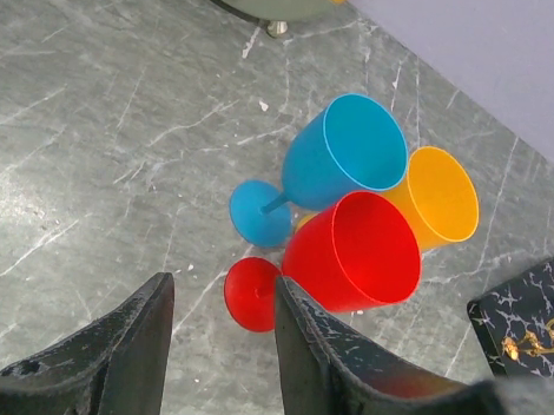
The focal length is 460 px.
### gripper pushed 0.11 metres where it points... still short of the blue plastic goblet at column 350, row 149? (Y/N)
Y

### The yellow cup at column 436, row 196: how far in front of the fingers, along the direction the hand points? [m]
0.214

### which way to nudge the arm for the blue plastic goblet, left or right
right

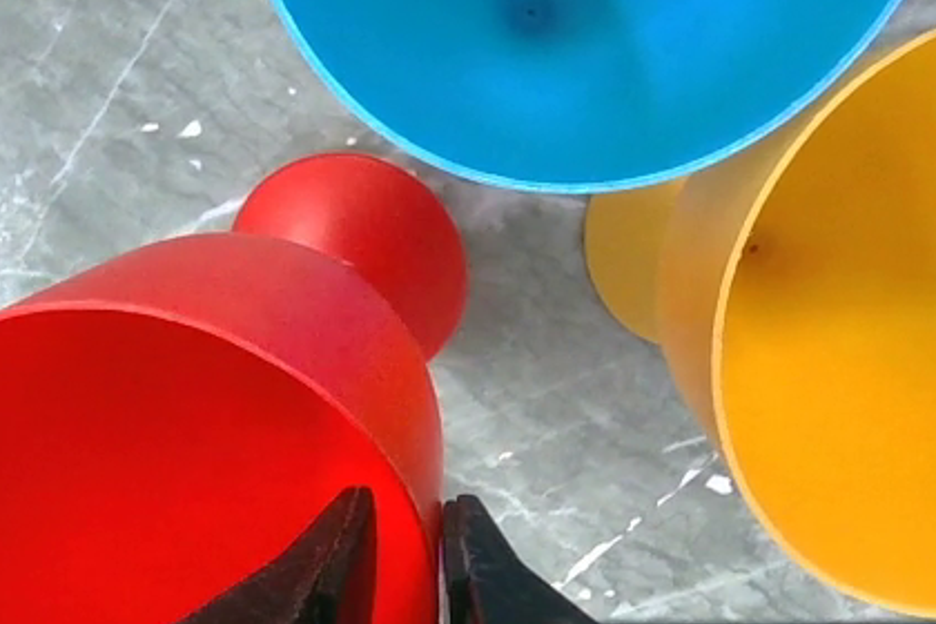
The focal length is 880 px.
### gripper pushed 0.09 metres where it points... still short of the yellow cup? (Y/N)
N

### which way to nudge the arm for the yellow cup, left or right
right

